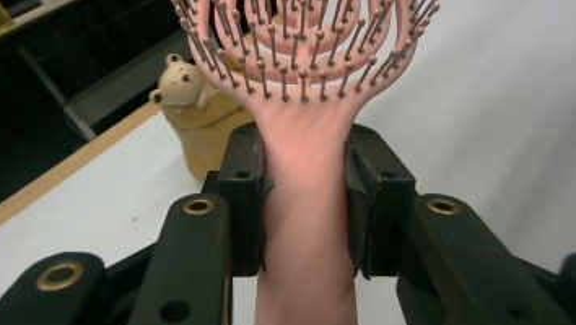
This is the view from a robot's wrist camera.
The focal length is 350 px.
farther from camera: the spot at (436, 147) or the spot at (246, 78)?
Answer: the spot at (436, 147)
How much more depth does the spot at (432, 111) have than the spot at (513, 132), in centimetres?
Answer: roughly 4.0 centimeters
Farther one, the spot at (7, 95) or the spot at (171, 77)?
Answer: the spot at (7, 95)
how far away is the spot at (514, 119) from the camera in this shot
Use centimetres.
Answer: roughly 24.1 centimeters
